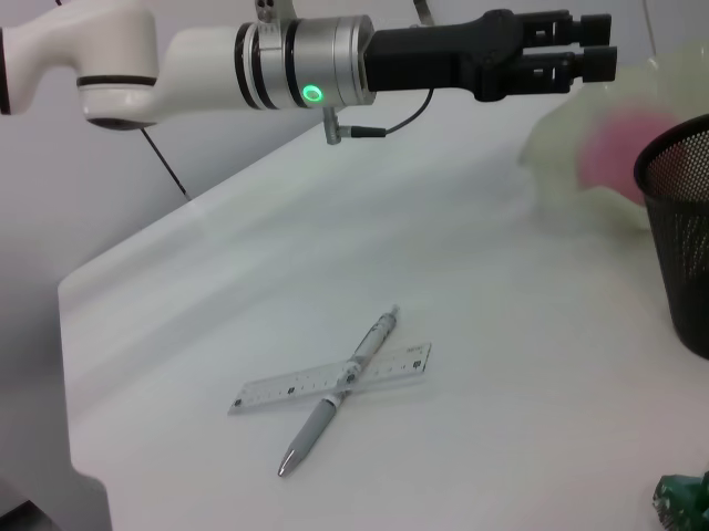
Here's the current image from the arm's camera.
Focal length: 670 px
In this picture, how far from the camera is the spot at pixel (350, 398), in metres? ~0.446 m
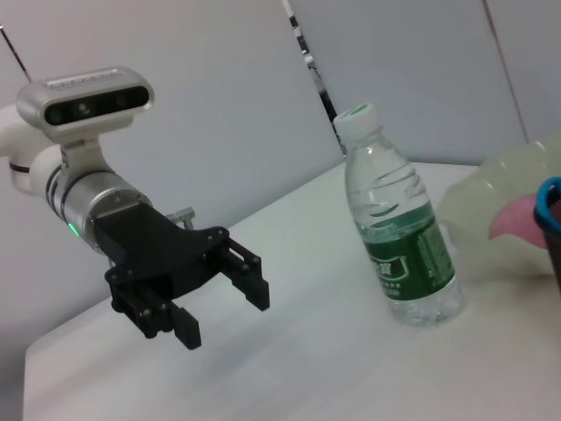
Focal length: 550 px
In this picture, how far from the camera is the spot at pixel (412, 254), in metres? ~0.416 m
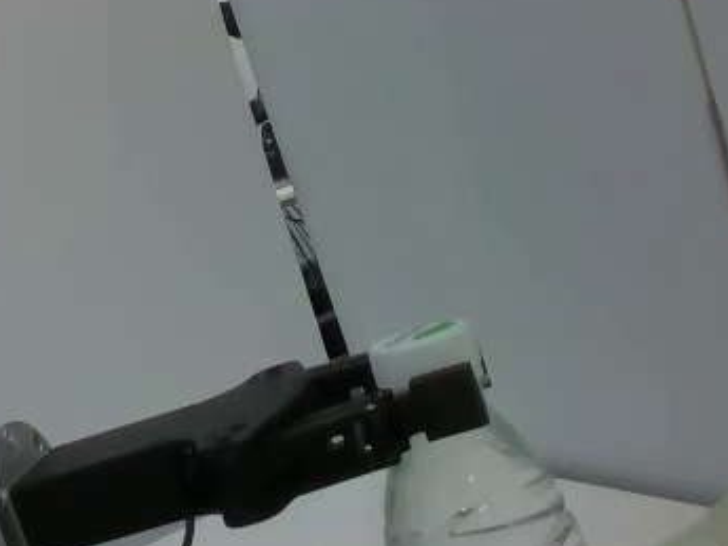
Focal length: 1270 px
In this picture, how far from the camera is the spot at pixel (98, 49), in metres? ~0.873 m
